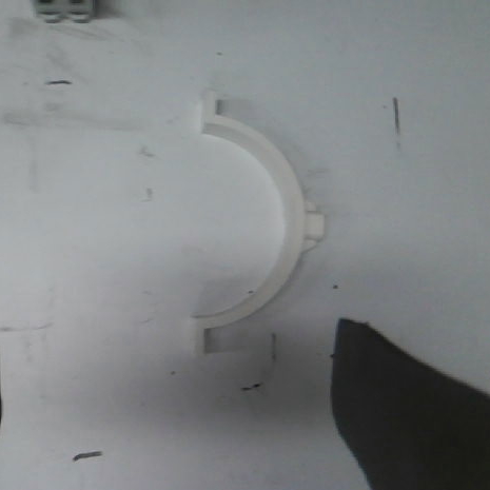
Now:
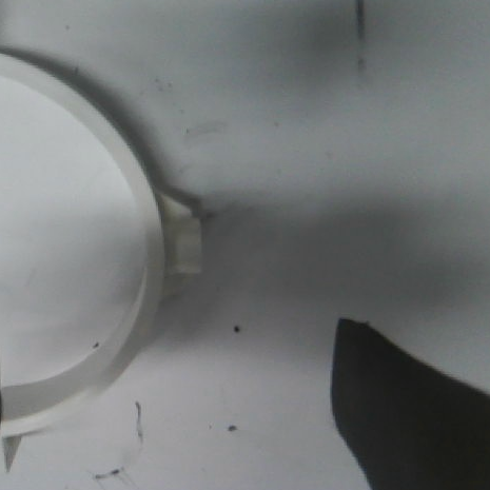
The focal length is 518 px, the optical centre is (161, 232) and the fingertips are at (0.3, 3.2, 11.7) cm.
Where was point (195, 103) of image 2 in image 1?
[313, 158]
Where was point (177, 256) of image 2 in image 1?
[309, 231]
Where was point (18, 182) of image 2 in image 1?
[218, 193]
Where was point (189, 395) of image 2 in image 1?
[305, 330]
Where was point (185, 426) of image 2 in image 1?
[303, 352]
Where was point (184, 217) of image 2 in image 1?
[314, 211]
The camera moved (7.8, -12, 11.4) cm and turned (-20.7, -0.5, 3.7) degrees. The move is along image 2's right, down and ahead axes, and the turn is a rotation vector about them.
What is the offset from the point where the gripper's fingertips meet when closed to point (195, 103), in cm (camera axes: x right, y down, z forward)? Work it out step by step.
In image 1: (313, 158)
Lens distortion: small
With the camera's turn undone = (313, 158) rotated by (20.7, 0.5, -3.7) degrees = (326, -66)
Shift in y = -66 - 103 = -169 px
Pixels from centre = -66 - 232 = -298 px
Depth = (focal length · move down - pixels from centre · move ahead) / shift = (518 · (-12) - (-298) · 11.4) / (-169) = (-6216 - (-3397.2)) / (-169) = -2818.8 / (-169) = 16.7 cm
Right of the camera = (x - centre x) · depth / focal length = (195 - 161) · 16.7 / 518 = 1.1 cm
Down from the camera = (y - centre y) · depth / focal length = (103 - 232) · 16.7 / 518 = -4.2 cm
Offset = (right, down, depth) - fingertips = (1.1, -4.2, 16.7) - (0.3, 3.2, 11.7) = (0.8, -7.4, 5.0) cm
Would the fingertips close on that exact spot? no
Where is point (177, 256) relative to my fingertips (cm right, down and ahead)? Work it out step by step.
In image 1: (309, 231)
Lens distortion: small
With the camera's turn undone = (309, 231) rotated by (20.7, 0.5, -3.7) degrees = (318, 24)
Shift in y = 24 - 256 = -232 px
Pixels from centre = 24 - 232 = -208 px
Depth = (focal length · move down - pixels from centre · move ahead) / shift = (518 · (-12) - (-208) · 11.4) / (-232) = (-6216 - (-2371.2)) / (-232) = -3844.8 / (-232) = 16.6 cm
Right of the camera = (x - centre x) · depth / focal length = (177 - 161) · 16.6 / 518 = 0.5 cm
Down from the camera = (y - centre y) · depth / focal length = (256 - 232) · 16.6 / 518 = 0.8 cm
Offset = (right, down, depth) - fingertips = (0.5, 0.8, 16.6) - (0.3, 3.2, 11.7) = (0.2, -2.4, 4.9) cm
Would the fingertips close on that exact spot? no
